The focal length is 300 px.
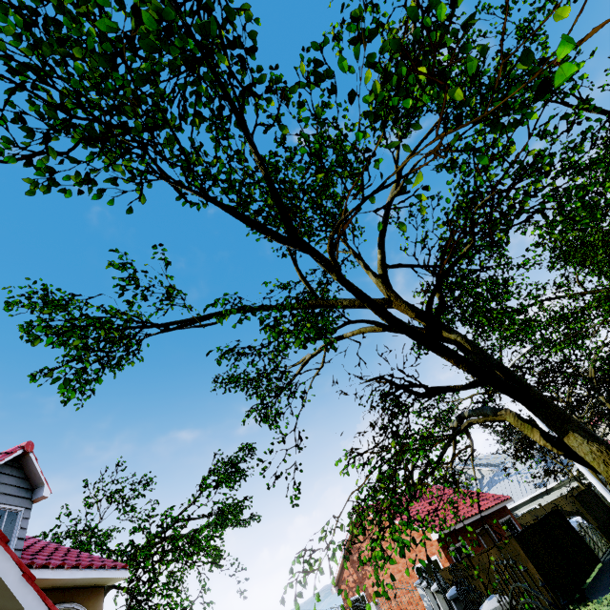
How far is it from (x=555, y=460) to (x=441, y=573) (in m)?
19.5

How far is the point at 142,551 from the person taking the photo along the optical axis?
14492mm

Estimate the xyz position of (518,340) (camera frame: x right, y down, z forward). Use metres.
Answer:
(17.24, 2.89, 24.69)

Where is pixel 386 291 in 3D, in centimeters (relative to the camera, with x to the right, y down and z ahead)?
(221, -38, 829)

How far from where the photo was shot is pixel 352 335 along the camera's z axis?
9.86 metres

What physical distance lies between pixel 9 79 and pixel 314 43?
3153 mm

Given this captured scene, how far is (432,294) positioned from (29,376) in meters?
11.2

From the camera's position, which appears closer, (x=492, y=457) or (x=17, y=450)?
(x=17, y=450)

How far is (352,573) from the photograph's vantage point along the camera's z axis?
857 inches

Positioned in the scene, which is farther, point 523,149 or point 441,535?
point 441,535

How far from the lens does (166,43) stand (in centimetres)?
259

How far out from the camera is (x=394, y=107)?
128 inches

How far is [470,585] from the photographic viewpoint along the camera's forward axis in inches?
222

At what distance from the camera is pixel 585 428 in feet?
16.8

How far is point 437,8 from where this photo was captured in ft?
9.88

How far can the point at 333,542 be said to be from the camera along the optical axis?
5762 millimetres

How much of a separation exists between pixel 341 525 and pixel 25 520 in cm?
911

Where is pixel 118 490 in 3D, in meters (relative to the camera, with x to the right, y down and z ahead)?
(-15.03, 14.95, 24.59)

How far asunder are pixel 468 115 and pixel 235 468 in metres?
29.8

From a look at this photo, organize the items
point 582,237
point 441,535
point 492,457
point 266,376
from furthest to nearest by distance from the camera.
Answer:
point 492,457, point 582,237, point 266,376, point 441,535

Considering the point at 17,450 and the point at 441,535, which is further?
the point at 17,450

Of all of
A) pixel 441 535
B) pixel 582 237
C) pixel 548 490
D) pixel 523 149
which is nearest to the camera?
pixel 523 149

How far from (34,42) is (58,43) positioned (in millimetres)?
241
